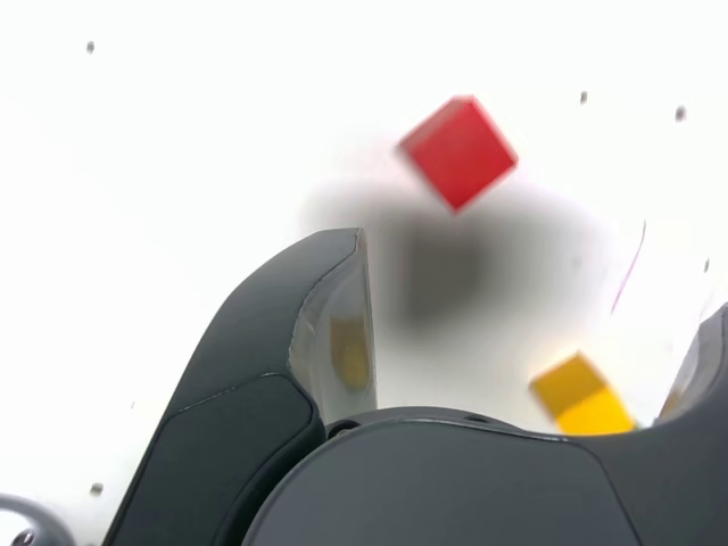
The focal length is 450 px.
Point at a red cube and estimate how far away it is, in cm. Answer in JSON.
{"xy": [456, 148], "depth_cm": 21.7}
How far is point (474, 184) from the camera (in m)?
0.223
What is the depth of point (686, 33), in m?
0.233
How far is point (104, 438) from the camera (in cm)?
31.7
